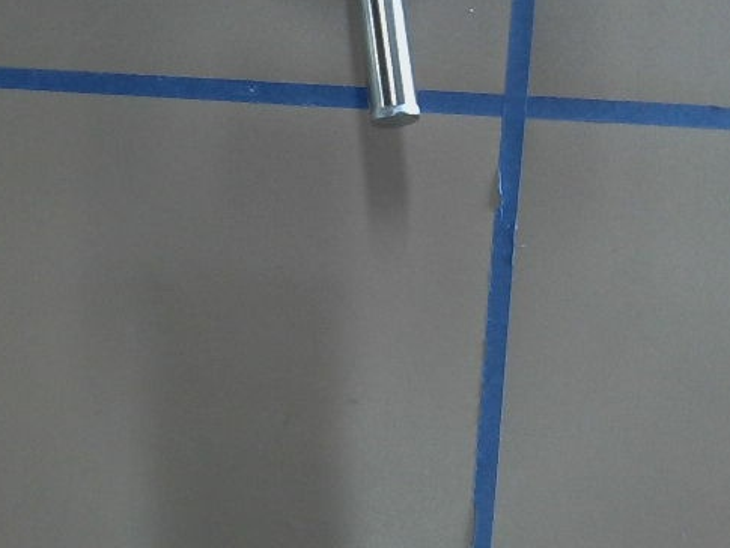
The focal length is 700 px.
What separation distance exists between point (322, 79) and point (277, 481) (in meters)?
0.185

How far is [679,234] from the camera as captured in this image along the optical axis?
0.309 metres

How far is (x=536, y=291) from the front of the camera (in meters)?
0.314

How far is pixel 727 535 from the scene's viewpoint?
31.8 centimetres

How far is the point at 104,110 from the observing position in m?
0.315

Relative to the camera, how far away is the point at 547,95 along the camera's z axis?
1.008ft

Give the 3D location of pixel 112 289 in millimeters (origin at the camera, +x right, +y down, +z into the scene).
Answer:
(-118, 7, 322)

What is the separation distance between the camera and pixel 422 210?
31.3 cm

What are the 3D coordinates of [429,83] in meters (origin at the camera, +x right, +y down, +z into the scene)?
(0.029, -0.085, 0.309)

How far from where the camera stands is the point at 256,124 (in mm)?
313

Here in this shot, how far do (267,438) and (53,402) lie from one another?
103mm

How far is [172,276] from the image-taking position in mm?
320

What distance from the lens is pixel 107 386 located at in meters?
0.325

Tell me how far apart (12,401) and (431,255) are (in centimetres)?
20.9

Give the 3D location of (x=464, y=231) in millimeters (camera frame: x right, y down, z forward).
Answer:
(44, -19, 313)

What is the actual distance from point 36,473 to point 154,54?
204mm

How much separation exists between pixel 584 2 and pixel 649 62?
0.039 metres

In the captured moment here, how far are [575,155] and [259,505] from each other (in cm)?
21.4
